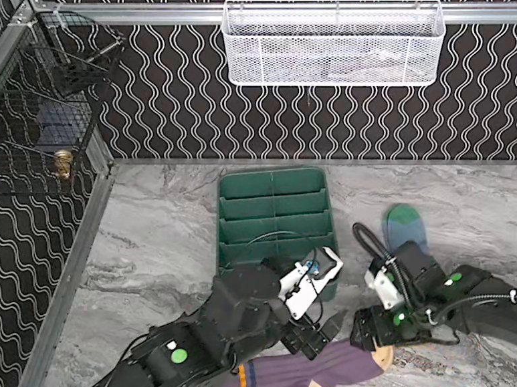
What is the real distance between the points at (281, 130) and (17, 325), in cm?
68.2
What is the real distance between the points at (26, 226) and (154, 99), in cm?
38.7
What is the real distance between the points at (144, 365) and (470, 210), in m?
0.839
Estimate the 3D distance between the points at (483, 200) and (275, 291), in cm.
77.2
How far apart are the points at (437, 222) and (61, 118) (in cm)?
79.3
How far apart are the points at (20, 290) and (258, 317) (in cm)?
62.7
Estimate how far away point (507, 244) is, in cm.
108.6
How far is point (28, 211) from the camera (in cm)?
95.6
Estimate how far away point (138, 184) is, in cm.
118.4
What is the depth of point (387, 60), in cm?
97.3
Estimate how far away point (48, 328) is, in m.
1.008
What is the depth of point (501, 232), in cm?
110.1
